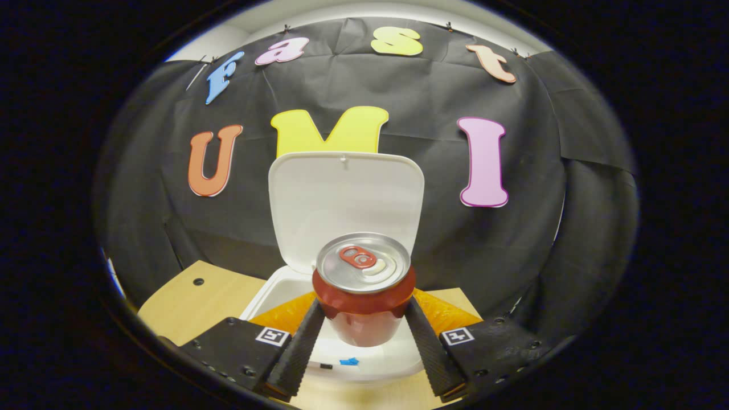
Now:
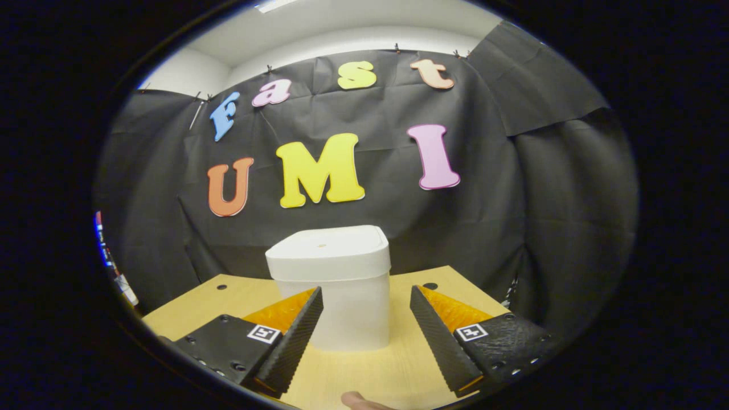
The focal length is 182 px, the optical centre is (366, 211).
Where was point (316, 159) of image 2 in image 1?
[325, 136]
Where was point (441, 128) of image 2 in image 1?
[499, 129]
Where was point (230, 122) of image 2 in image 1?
[225, 82]
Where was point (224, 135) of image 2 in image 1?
[216, 98]
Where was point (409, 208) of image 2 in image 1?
[441, 222]
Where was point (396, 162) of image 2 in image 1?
[435, 158]
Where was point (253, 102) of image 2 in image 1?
[256, 61]
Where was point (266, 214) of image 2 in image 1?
[251, 200]
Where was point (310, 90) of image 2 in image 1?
[331, 49]
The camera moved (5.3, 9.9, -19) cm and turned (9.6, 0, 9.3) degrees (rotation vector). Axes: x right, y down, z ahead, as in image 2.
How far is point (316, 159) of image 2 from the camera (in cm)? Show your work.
In image 1: (325, 136)
Lens distortion: too large to triangulate
Estimated depth ≈ 68.4 cm
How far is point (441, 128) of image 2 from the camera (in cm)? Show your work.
In image 1: (499, 129)
Lens distortion: too large to triangulate
Estimated depth ≈ 62.3 cm
